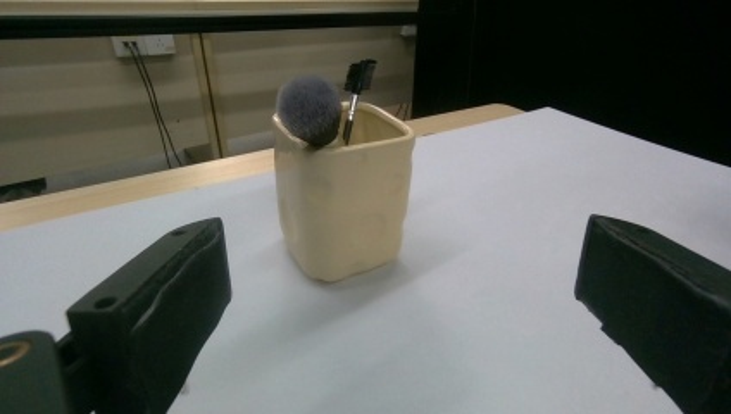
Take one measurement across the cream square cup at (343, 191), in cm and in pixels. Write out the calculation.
Real size ≈ 9.3 cm
Edges: (278, 196), (409, 188)
Apparent size = √((409 − 278)² + (196 − 188)²) = 131 px
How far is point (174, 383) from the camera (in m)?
0.068
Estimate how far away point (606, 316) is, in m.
0.083
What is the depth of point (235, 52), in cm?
137.1
